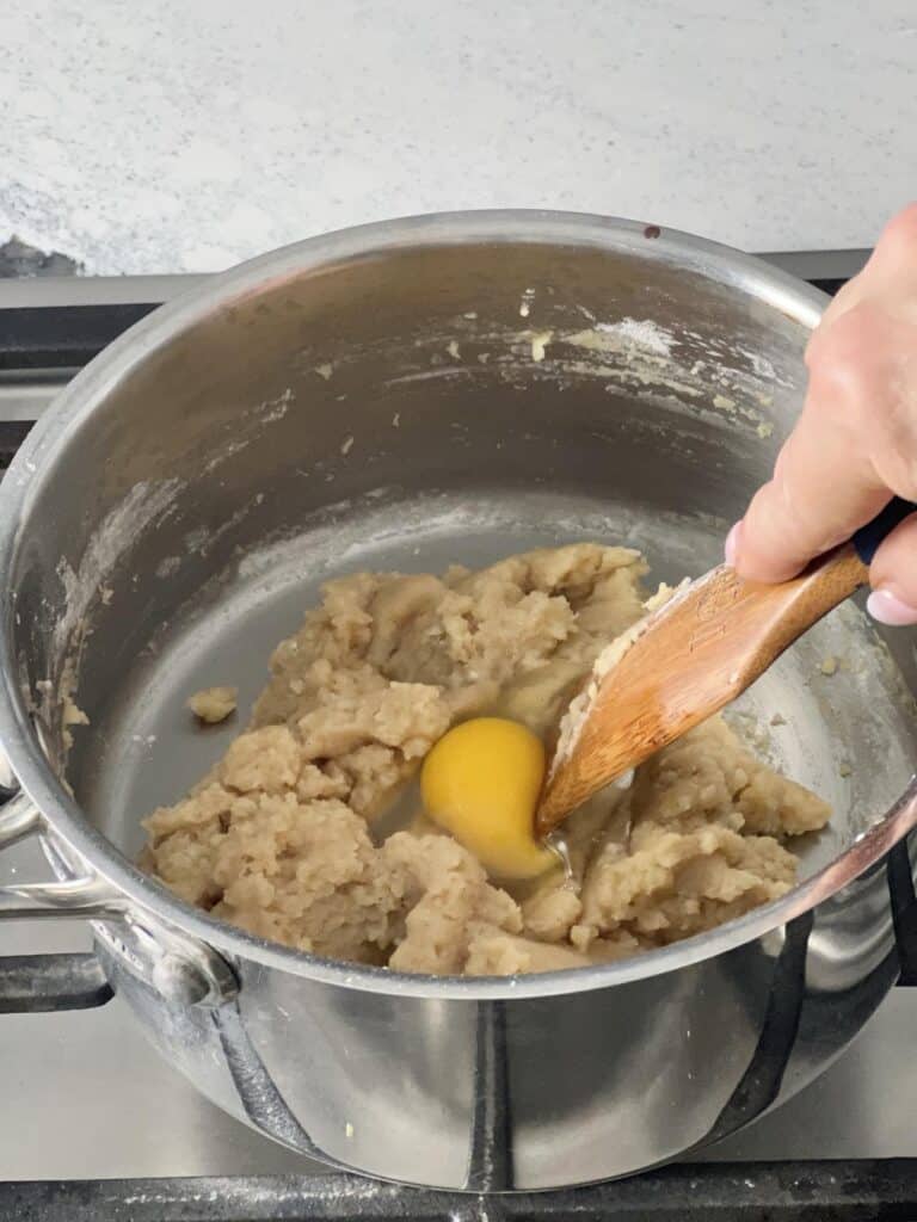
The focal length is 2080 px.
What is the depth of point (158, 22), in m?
0.586
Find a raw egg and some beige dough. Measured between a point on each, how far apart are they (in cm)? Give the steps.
Raw egg: at (490, 794), depth ≈ 49.1 cm
Beige dough: at (379, 740), depth ≈ 49.8 cm
Gap in the image plane ≈ 2.9 cm
Depth gap = 49.8 − 49.1 = 0.7 cm
Distance = √(gap in the image plane² + depth gap²) = √(2.9² + 0.7²) = 3.0 cm
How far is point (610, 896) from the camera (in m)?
0.458
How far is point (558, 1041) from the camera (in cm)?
38.9
